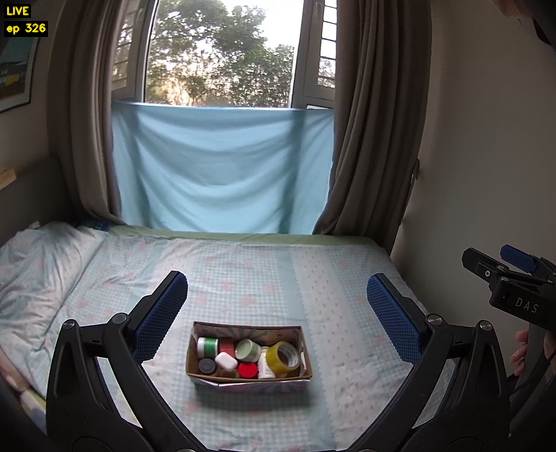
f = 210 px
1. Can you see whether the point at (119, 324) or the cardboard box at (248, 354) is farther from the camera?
The cardboard box at (248, 354).
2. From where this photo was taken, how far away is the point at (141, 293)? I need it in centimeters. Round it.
About 66cm.
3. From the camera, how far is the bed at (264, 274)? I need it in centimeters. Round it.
About 85cm.
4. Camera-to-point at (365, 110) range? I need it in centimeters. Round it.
About 83cm.
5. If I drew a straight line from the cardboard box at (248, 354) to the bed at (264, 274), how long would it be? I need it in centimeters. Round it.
About 39cm.
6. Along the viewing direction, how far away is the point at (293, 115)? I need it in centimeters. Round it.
About 105cm.
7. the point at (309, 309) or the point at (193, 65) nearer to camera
The point at (309, 309).
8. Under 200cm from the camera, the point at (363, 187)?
Yes.
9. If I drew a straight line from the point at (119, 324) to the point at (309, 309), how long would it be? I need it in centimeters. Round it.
About 75cm.
